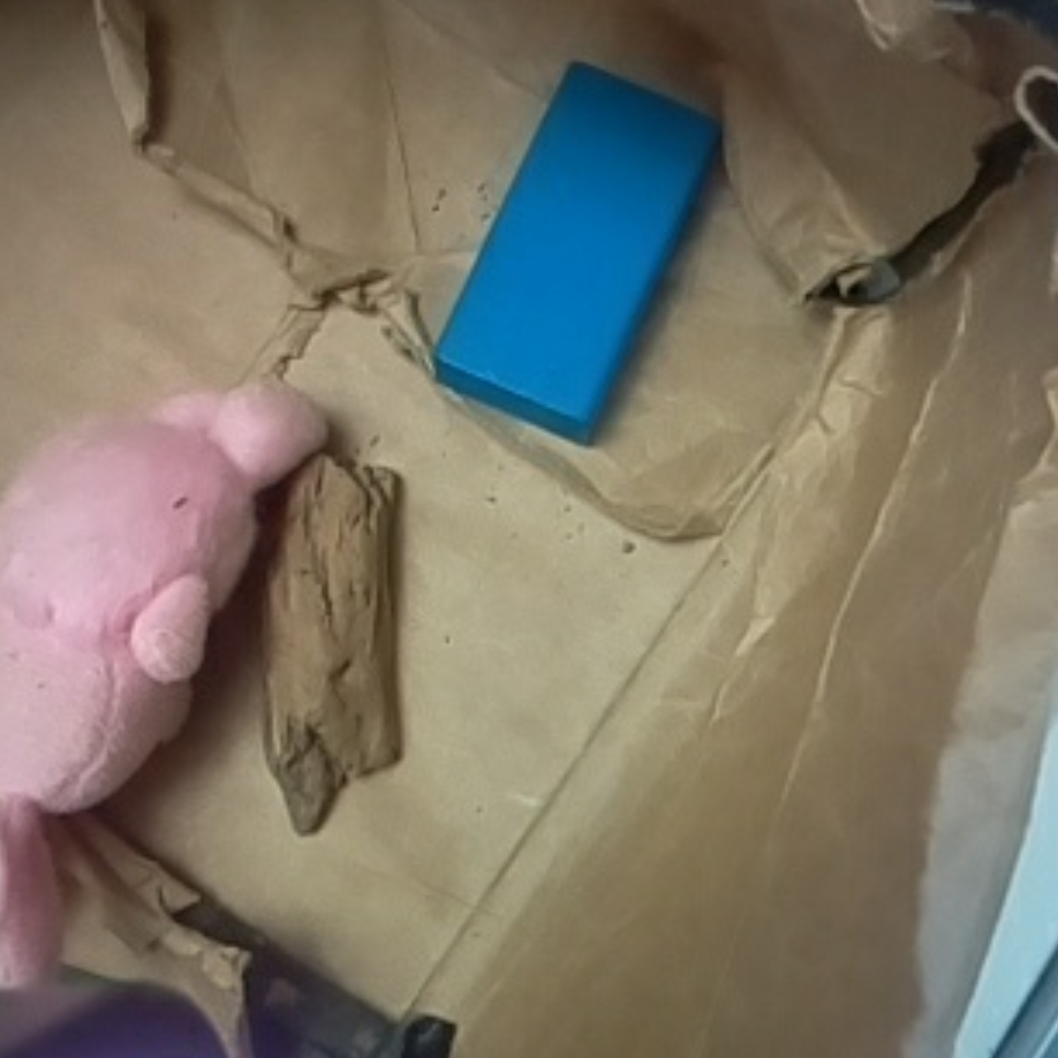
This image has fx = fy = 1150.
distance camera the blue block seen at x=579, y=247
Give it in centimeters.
The depth is 19.7 cm.
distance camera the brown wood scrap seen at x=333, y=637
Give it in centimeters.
The depth is 19.5 cm.
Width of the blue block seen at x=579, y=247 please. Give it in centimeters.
Looks like 3.0 cm.
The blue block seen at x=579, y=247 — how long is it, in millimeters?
Maybe 63 mm.
